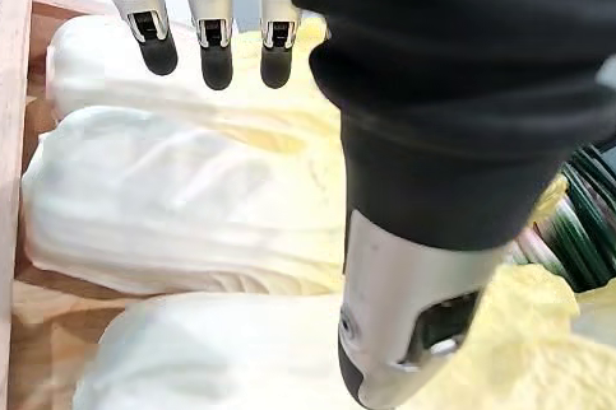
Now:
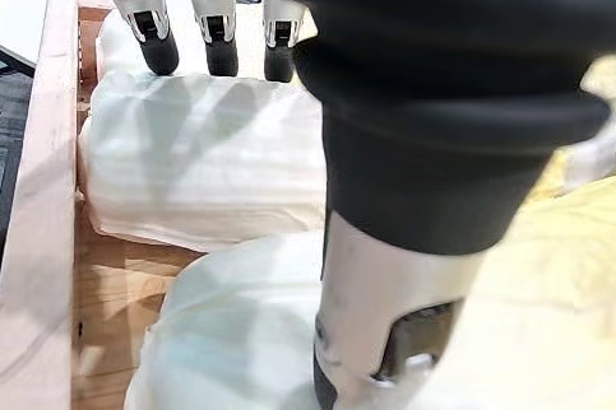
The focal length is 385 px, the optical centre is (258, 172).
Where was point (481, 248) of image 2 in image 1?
on the gripper
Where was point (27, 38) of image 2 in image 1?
out of view
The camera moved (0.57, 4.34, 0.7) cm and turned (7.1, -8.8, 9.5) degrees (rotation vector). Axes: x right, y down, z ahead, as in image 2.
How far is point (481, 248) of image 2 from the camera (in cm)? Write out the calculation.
Match in image 1: it moves with the camera, so can't triangulate
Depth ≈ 6.6 cm
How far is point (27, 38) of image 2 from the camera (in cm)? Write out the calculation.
Match in image 1: out of view, so can't triangulate
Depth ≈ 64.2 cm
